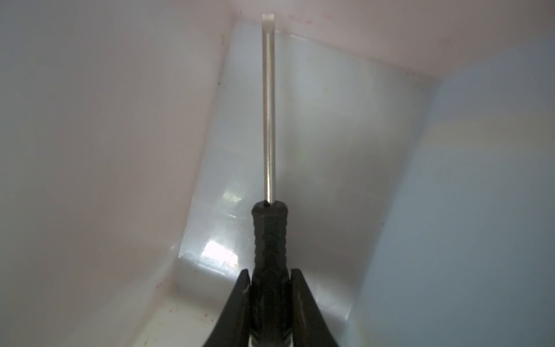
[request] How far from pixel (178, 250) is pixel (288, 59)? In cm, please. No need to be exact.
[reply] 12 centimetres
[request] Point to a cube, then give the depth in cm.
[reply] I can't find the cube in this picture.
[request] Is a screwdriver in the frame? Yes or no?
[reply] Yes
